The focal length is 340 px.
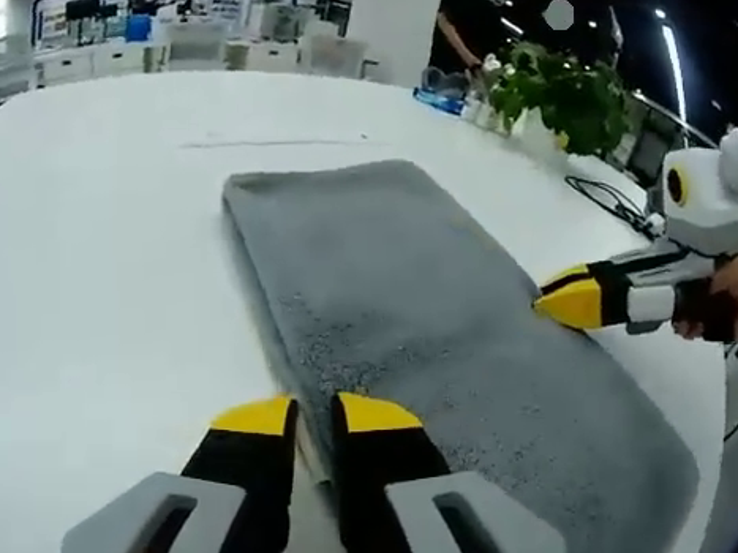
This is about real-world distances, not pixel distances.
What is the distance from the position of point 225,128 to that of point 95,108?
0.27 meters

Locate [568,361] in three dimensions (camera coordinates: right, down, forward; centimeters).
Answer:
(11.5, 5.0, 16.3)

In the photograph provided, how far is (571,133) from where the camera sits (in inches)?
22.85

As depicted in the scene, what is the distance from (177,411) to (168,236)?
0.12 m

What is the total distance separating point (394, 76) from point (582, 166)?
2.48m

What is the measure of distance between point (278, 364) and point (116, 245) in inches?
5.21

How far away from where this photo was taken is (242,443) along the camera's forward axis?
2.98 inches

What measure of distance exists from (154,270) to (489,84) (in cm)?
82.1

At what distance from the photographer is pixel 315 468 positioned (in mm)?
108

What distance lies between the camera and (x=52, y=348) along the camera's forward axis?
0.10 meters

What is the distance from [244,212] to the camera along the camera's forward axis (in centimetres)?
19.5

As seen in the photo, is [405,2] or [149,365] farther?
[405,2]

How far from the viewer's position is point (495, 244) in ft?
0.76

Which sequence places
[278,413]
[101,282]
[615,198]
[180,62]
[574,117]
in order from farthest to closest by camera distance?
1. [180,62]
2. [615,198]
3. [574,117]
4. [101,282]
5. [278,413]

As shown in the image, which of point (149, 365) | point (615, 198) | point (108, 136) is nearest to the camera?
point (149, 365)

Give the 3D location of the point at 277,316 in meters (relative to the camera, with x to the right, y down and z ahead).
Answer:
(-0.041, 0.019, 0.147)

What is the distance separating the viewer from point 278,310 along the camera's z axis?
14.9 cm

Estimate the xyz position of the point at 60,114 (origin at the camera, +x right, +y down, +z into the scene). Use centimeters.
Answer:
(-48.9, -25.0, 31.5)

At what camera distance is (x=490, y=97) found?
68.6cm

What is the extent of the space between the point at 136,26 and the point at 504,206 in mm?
3348

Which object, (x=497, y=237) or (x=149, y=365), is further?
(x=497, y=237)

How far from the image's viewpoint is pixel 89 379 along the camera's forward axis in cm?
10.3

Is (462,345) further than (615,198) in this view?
No
